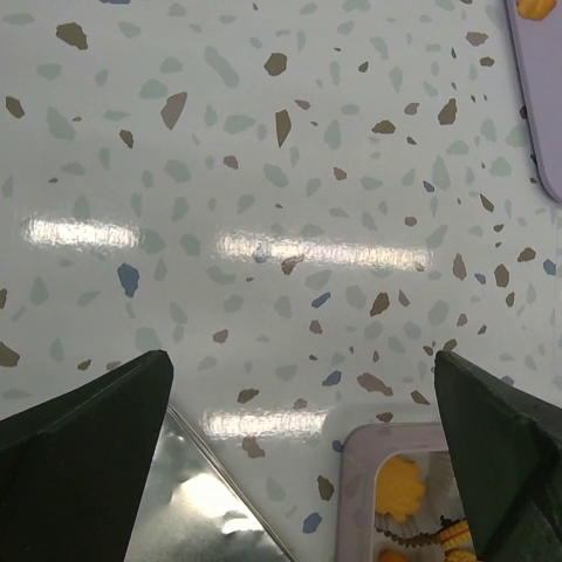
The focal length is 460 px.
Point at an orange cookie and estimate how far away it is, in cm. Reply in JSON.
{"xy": [401, 491], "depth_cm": 31.7}
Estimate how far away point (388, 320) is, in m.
0.34
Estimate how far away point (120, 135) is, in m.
0.29
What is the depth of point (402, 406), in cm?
34.6
